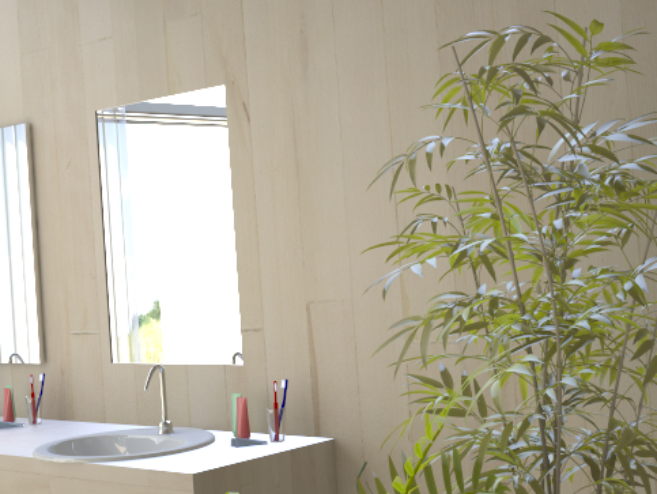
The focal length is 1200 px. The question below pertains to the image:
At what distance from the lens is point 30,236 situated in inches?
174

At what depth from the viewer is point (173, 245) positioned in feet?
12.9

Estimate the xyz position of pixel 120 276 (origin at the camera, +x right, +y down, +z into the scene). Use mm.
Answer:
(-701, 100, 4120)

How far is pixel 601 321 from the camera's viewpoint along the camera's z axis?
221 centimetres

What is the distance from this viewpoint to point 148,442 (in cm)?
375

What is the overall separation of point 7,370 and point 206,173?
1329 mm

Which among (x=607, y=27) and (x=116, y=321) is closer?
(x=607, y=27)

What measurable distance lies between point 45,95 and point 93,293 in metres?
0.74

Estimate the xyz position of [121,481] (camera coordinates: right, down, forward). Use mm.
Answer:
(-552, 627, 3284)

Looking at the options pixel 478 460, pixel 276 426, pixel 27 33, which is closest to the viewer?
pixel 478 460

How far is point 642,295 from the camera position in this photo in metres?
2.22

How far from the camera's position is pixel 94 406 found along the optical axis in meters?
4.24

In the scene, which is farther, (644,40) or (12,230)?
(12,230)

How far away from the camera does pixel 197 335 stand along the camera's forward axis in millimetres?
3864

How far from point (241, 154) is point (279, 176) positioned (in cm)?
18

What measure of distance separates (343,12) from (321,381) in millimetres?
1057

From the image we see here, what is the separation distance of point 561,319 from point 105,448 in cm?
203

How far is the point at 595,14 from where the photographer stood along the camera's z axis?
2839mm

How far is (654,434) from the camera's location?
278 centimetres

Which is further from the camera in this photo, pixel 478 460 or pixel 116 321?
pixel 116 321

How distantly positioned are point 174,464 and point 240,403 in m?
0.34

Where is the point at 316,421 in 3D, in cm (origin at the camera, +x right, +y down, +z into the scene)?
(-3, 51, 352)

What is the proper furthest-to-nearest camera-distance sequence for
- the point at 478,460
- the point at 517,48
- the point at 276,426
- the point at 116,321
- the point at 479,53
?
1. the point at 116,321
2. the point at 276,426
3. the point at 479,53
4. the point at 517,48
5. the point at 478,460
